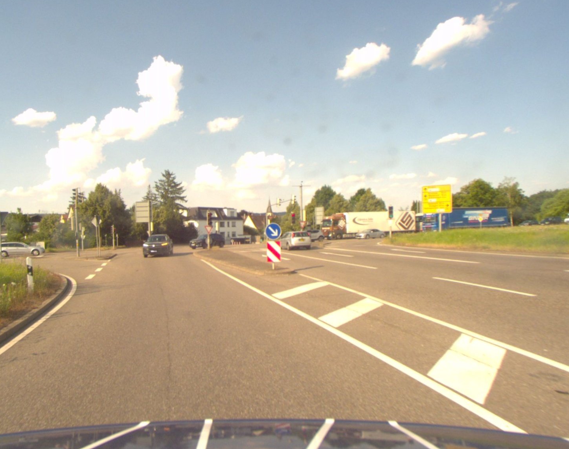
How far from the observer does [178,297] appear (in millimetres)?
9130

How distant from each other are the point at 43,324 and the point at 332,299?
632cm

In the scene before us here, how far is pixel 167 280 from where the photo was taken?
41.1 feet

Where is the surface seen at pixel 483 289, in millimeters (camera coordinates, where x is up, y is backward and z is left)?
(-1618, -9859, -4595)

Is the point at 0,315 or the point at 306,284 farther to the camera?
the point at 306,284

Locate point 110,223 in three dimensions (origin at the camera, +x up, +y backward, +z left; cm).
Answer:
(21, -4876, 2596)

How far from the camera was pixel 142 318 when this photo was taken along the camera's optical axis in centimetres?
679

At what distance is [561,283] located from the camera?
34.9 ft

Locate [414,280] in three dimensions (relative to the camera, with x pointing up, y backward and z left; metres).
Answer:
(-1.68, -11.51, -3.59)

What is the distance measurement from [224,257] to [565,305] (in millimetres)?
15898

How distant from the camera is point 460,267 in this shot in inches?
586

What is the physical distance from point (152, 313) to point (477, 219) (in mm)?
65270

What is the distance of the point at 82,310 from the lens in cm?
759

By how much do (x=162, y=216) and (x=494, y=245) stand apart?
60762mm

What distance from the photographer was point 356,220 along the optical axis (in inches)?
2246

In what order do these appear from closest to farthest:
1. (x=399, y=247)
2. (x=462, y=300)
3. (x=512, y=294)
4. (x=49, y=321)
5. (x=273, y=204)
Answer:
(x=49, y=321)
(x=462, y=300)
(x=512, y=294)
(x=399, y=247)
(x=273, y=204)

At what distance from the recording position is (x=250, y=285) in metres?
11.0

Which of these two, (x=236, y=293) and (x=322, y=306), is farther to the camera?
(x=236, y=293)

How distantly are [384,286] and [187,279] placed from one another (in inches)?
253

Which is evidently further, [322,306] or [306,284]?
[306,284]

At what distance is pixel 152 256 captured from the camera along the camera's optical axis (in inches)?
1021

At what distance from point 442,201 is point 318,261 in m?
20.6

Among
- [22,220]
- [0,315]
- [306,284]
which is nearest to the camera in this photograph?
[0,315]
